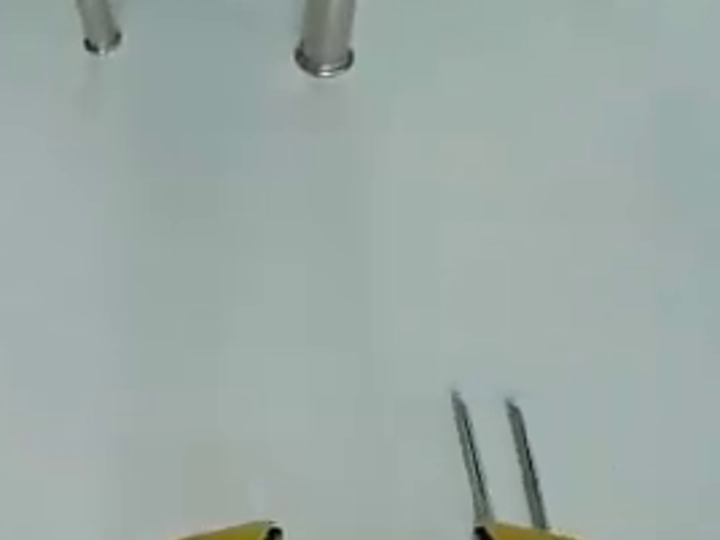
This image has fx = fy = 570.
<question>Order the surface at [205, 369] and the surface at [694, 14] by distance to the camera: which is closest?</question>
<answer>The surface at [205, 369].</answer>
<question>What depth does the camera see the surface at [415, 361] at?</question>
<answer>0.185 m.</answer>
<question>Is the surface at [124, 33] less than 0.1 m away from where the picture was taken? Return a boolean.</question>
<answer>False</answer>
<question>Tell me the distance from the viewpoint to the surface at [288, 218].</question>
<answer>0.202 m.</answer>
